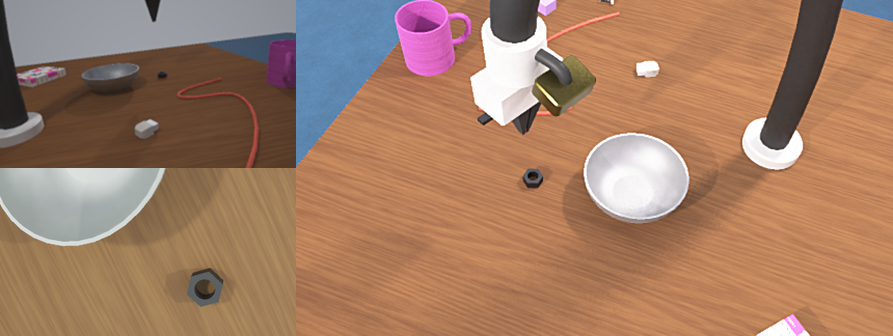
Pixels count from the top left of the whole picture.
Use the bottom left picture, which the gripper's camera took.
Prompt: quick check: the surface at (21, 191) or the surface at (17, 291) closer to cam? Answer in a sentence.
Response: The surface at (21, 191) sits closer.

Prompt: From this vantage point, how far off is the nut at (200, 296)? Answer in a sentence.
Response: It's roughly 261mm from the lens.

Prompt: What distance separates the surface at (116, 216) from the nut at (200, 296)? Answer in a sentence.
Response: That's roughly 91mm.

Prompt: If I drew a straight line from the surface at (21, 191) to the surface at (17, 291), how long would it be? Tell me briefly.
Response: Straight line: 103mm.

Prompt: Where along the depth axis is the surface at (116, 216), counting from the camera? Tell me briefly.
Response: Roughly 250mm.

